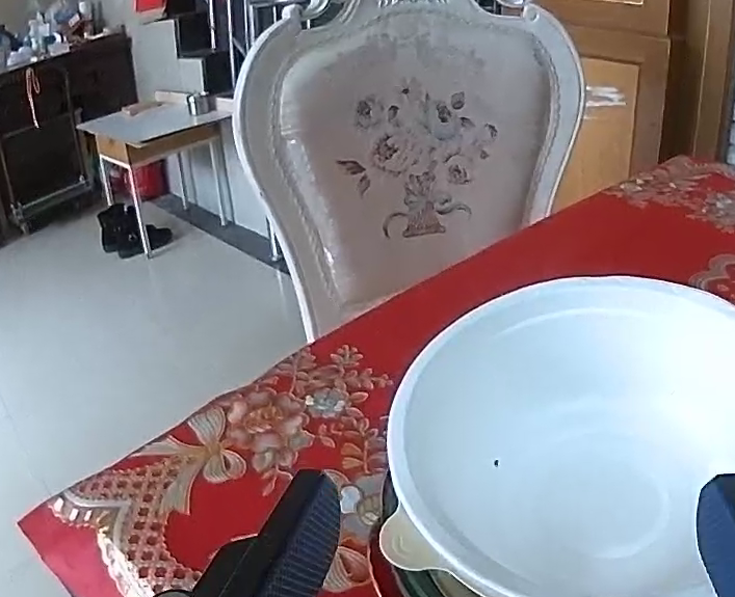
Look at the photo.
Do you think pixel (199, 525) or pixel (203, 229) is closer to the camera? pixel (199, 525)
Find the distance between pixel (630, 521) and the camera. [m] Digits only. 0.21
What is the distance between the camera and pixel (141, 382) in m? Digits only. 1.76
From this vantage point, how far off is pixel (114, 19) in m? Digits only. 3.04
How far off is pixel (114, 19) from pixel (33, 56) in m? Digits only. 0.49
